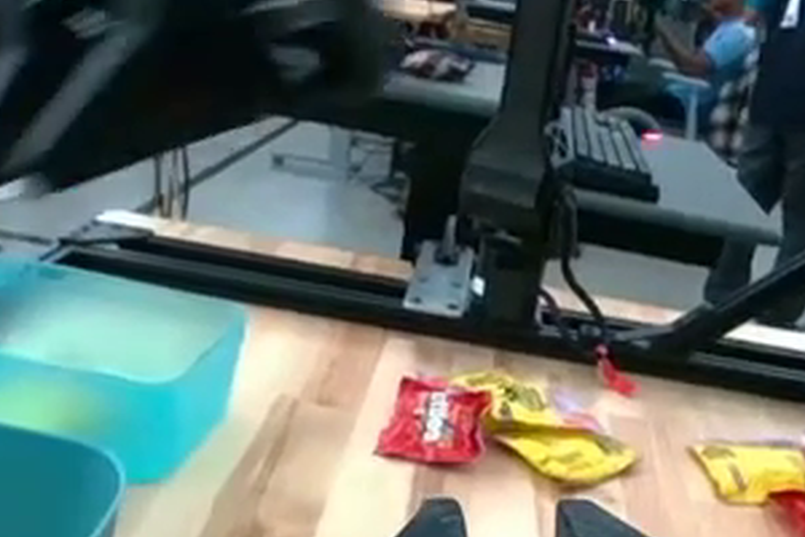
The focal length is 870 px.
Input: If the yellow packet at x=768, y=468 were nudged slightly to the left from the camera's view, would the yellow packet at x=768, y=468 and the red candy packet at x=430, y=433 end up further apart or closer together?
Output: closer together
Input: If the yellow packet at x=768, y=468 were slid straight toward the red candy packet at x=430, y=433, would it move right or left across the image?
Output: left
